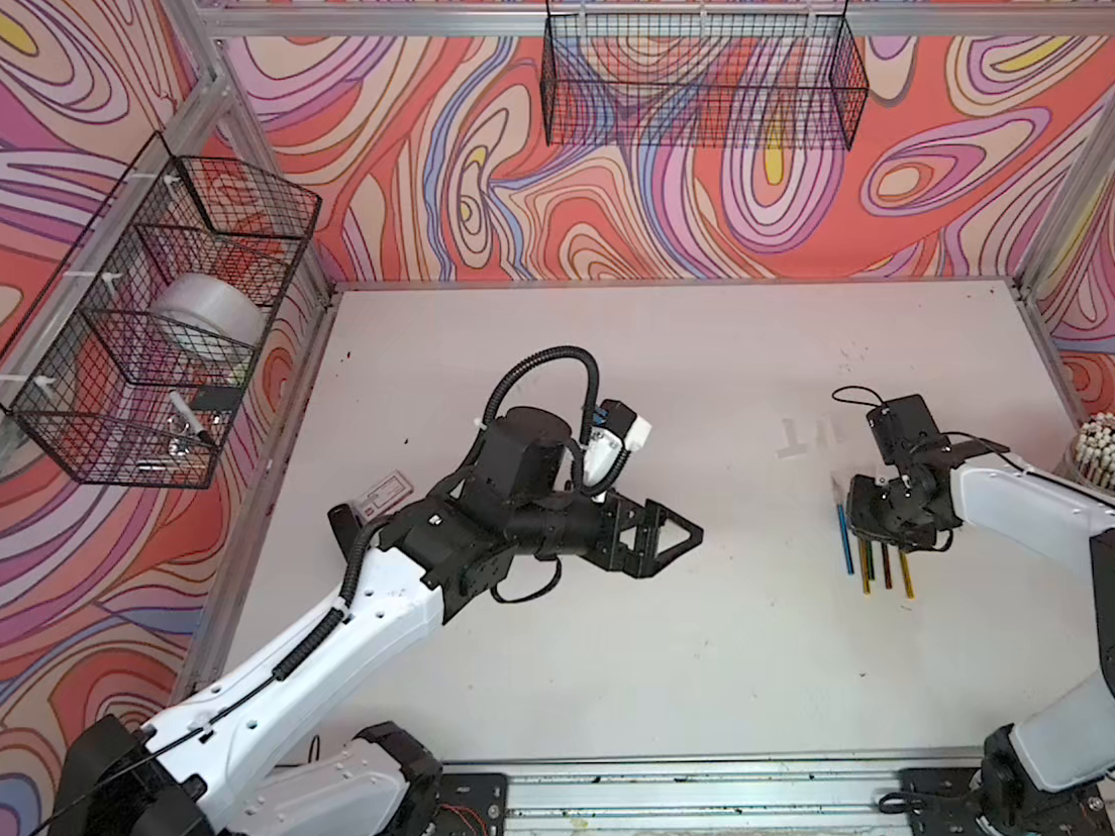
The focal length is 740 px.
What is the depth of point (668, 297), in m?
1.253
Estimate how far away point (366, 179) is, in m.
1.112
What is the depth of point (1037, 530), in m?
0.575
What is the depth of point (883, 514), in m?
0.820
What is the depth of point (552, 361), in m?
0.580
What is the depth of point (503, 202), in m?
1.149
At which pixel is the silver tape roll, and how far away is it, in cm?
(219, 321), 73.9 cm
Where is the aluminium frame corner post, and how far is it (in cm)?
(320, 278), 122.3 cm
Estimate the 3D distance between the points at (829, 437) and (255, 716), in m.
0.786
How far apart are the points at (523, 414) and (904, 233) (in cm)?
82.9
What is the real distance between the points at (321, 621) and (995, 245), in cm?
115.1
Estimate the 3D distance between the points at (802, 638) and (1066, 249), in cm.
76.3
